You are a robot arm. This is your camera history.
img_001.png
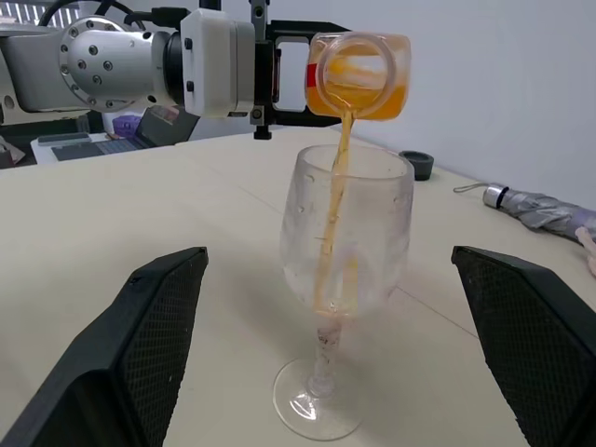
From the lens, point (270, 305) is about 341 mm away.
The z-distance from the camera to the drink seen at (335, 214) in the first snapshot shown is 177 mm.
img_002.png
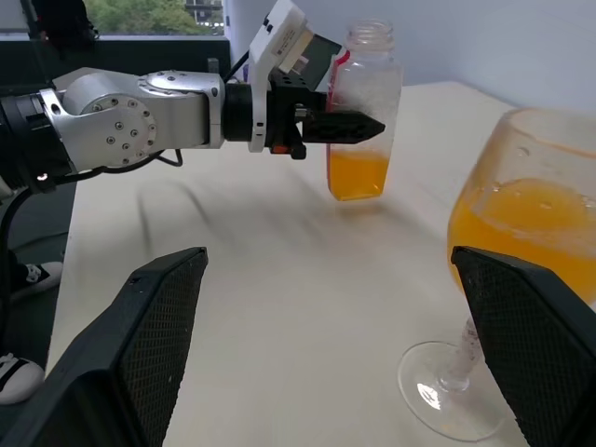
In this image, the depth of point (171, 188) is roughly 423 mm.
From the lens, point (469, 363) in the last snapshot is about 227 mm away.
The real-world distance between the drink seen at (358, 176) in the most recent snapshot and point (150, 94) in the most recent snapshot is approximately 198 mm.
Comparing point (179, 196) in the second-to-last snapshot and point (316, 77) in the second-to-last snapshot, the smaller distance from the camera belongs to point (316, 77) in the second-to-last snapshot.
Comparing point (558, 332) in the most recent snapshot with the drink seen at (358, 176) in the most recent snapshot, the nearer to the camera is point (558, 332) in the most recent snapshot.
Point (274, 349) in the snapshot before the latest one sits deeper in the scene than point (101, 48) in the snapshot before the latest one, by 77 mm.
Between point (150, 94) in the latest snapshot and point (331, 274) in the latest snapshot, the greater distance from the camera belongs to point (331, 274) in the latest snapshot.
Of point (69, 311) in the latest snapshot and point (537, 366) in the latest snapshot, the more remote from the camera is point (69, 311) in the latest snapshot.
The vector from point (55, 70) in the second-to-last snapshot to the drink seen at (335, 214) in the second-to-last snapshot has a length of 196 mm.
